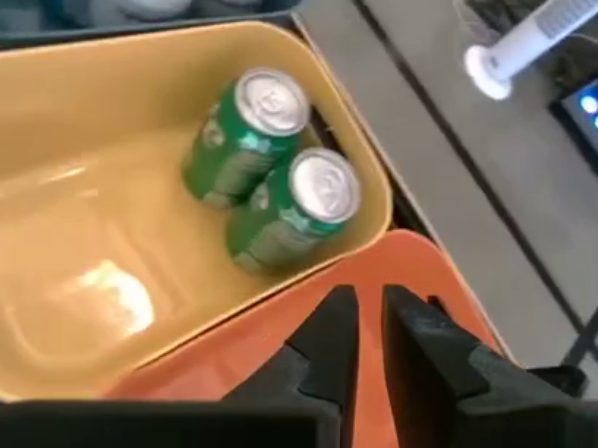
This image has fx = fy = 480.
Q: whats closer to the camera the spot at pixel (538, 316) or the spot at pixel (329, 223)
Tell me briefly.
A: The spot at pixel (329, 223) sits closer.
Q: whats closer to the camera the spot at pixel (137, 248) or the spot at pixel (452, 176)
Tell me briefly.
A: The spot at pixel (137, 248) sits closer.
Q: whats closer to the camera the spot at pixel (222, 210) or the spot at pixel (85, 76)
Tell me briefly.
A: The spot at pixel (85, 76) sits closer.
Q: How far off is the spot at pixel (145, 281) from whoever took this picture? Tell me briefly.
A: Around 36.4 cm.
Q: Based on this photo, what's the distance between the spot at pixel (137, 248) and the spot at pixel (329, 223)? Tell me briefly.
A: I get 15.5 cm.
